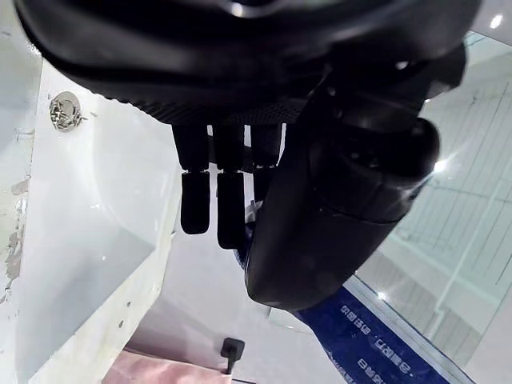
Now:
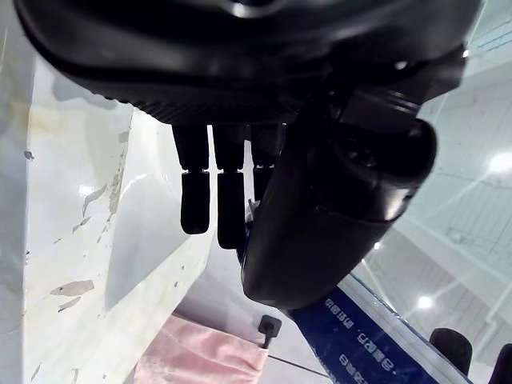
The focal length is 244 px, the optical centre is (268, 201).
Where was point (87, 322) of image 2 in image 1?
out of view
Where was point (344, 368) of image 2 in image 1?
on the gripper
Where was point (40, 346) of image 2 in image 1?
out of view
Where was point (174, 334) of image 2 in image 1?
[127, 371]
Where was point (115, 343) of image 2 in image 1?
out of view
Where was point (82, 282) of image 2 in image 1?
out of view
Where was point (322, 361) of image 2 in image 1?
on the gripper
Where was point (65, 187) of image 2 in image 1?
out of view
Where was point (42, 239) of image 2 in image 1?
out of view
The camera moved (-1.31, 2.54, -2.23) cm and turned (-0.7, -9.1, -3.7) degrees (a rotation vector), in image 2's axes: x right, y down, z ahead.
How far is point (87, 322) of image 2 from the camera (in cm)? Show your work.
Match in image 1: out of view, so can't triangulate
Depth: about 21.0 cm
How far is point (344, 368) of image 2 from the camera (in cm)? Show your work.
Match in image 1: it moves with the camera, so can't triangulate
Depth: about 7.8 cm
